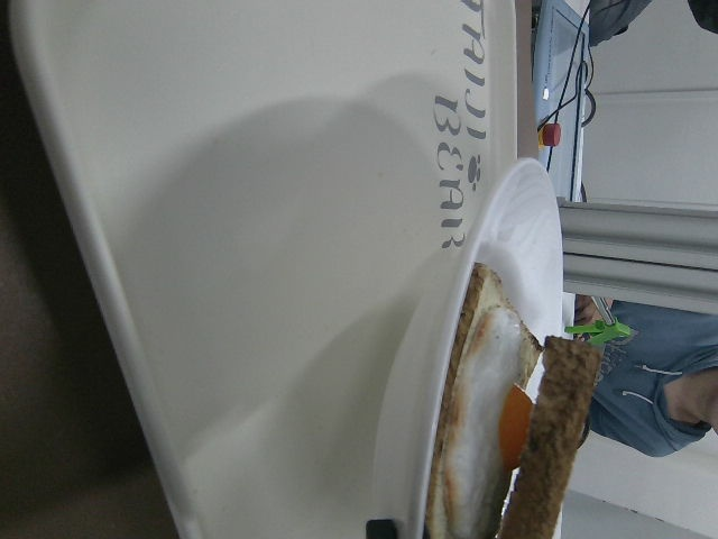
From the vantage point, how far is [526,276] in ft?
0.84

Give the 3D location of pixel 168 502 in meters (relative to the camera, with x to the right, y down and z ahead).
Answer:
(-0.052, 0.063, 0.142)

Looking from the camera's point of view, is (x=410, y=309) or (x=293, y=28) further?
(x=410, y=309)

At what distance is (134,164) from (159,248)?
2.2cm

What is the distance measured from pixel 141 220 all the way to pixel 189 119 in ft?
0.10

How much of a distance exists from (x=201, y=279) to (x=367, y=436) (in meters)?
0.13

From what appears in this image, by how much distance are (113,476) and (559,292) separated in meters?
0.23

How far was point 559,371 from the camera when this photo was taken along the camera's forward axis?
0.14 meters

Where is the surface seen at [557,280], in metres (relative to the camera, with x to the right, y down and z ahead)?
(0.105, 0.004, 0.278)

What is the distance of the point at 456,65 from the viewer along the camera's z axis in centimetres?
26.1

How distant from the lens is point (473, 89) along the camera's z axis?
283 millimetres

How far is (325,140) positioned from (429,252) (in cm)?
9.9

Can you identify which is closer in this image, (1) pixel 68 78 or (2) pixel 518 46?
(1) pixel 68 78

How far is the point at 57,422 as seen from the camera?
11.9 centimetres

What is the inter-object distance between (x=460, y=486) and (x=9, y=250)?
126mm

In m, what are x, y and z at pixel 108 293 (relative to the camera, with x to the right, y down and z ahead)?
(-0.056, 0.005, 0.115)

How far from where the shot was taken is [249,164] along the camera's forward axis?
0.512ft

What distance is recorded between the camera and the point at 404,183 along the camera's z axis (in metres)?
0.23

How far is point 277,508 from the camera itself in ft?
0.62

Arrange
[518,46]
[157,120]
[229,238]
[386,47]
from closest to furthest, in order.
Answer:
[157,120], [229,238], [386,47], [518,46]

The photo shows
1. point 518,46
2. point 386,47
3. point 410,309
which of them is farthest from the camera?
point 518,46

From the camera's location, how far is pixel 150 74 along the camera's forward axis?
126 mm

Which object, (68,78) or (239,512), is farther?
(239,512)
